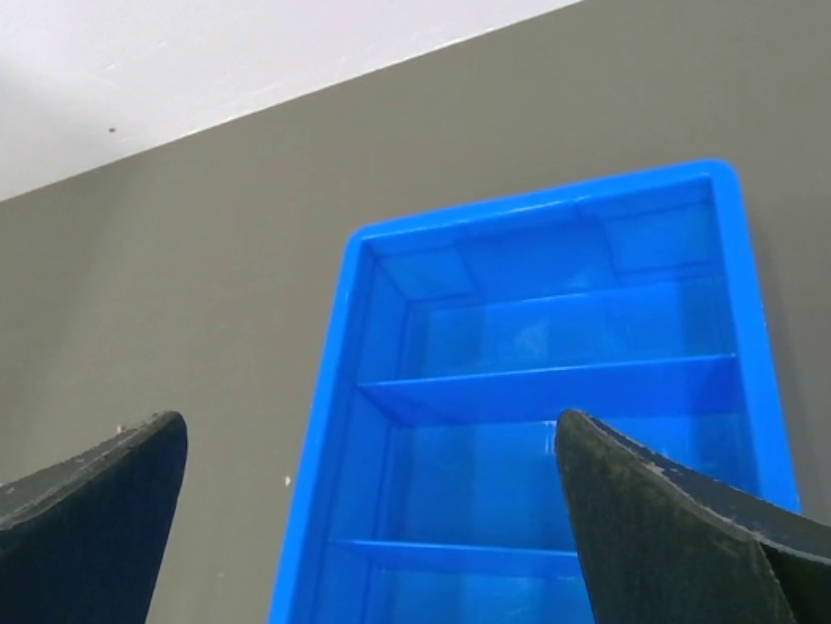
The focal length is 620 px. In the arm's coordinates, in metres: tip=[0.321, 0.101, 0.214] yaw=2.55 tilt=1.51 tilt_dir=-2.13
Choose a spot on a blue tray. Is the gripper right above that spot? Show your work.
Blue tray: at (601, 296)
Spot straight below the gripper: (551, 606)
Gap right in the image ≈ 0.057 m
Gap up in the image ≈ 0.165 m
Image right, in the arm's axes = (cos(yaw), sin(yaw)) = (cos(2.55), sin(2.55)) = (-0.830, 0.558)
Image up, in the arm's axes = (-sin(yaw), cos(yaw)) = (-0.558, -0.830)
Move = gap right · image right + gap up · image up = 0.057 · (-0.830, 0.558) + 0.165 · (-0.558, -0.830) = (-0.139, -0.105) m
Target = tip + move = (0.321, 0.101) + (-0.139, -0.105) = (0.182, -0.004) m
Length of the move = √((-0.139)² + (-0.105)²) = 0.174 m
Lined up (within 0.02 m)? 0.174 ≥ 0.02, so no
